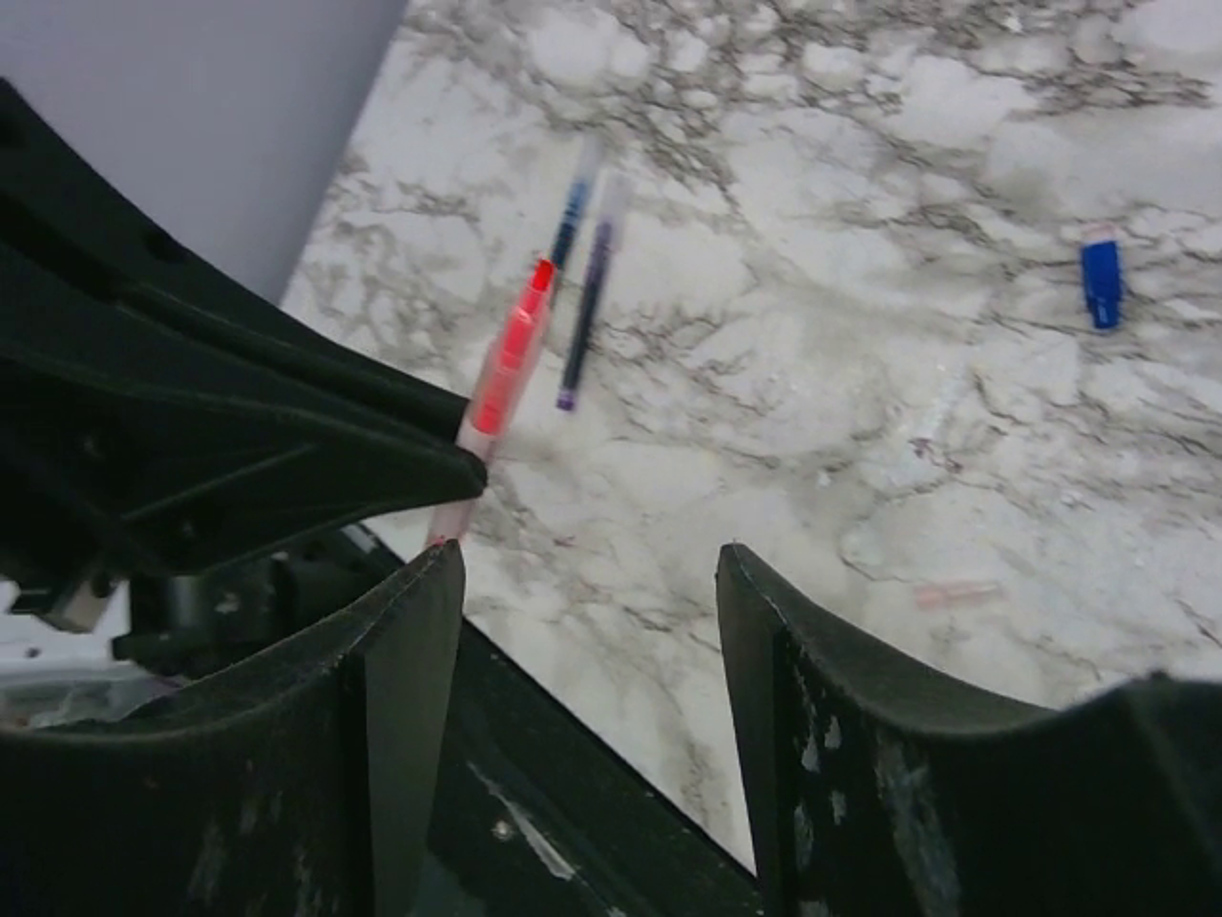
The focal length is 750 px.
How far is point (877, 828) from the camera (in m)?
0.057
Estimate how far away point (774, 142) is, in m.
0.394
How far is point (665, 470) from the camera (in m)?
0.400
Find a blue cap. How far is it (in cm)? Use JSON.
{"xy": [1100, 256], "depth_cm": 29.3}
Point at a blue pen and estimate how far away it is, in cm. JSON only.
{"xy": [592, 151], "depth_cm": 46.2}
